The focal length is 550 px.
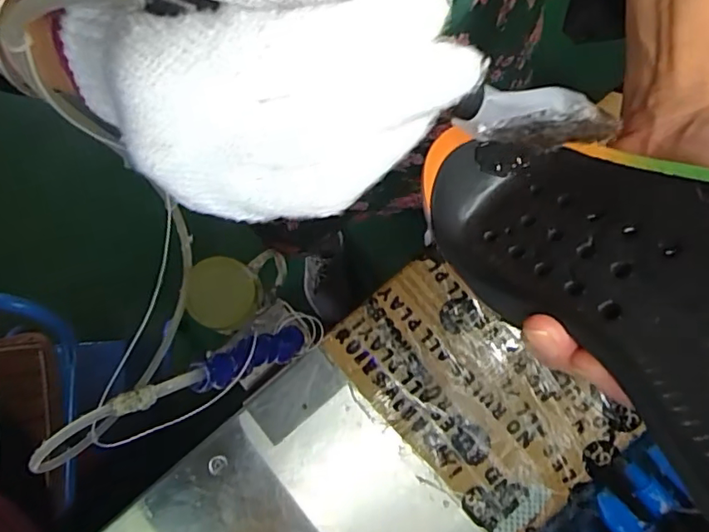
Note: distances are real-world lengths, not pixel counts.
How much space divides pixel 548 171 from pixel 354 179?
0.111m

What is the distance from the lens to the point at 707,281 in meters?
0.186

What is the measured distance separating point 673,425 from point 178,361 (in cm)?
111.6

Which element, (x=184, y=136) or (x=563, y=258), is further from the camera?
(x=563, y=258)

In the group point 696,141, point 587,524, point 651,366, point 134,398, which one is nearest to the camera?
point 651,366

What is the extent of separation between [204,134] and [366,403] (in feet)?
1.252

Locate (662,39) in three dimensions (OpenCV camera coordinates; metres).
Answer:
(0.132, -0.097, 0.241)

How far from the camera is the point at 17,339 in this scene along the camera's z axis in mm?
794

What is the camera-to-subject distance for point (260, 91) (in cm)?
15.8

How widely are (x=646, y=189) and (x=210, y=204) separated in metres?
0.161

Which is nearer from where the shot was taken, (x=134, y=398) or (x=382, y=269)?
(x=134, y=398)

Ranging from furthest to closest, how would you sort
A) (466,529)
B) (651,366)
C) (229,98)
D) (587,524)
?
(587,524), (466,529), (651,366), (229,98)

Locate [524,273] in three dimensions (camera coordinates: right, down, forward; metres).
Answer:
(0.070, 0.003, 0.230)

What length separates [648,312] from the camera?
0.623 ft

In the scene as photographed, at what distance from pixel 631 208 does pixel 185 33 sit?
17.0 cm

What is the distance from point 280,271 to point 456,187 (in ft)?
1.258

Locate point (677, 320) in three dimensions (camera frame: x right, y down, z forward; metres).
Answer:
(0.105, 0.018, 0.183)

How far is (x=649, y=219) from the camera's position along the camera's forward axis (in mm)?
205

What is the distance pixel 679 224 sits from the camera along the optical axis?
19.9 centimetres

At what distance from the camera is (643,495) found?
19.93 inches

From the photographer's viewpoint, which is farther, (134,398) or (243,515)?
(243,515)

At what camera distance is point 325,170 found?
17.5cm

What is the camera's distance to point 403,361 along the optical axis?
0.505 metres
